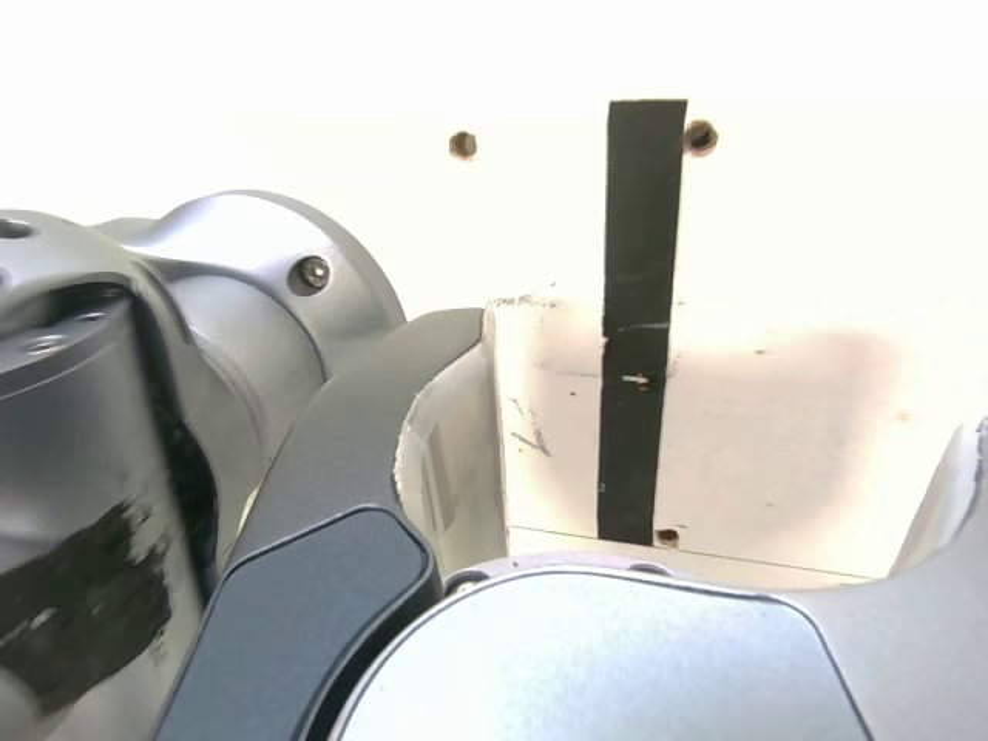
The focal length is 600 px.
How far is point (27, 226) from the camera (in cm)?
11.3
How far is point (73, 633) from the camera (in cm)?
11.6
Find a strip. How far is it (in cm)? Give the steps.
Location: (636, 295)
Endpoints: (603, 318), (670, 323)
Size in the image = sqrt((670 - 603)^2 + (323 - 318)^2) = 67 px
True size: about 2.0 cm
Distance from the camera = focal length * true size / size in the image = 600 * 2.0 / 67 = 17.9 cm
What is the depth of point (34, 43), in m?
0.191
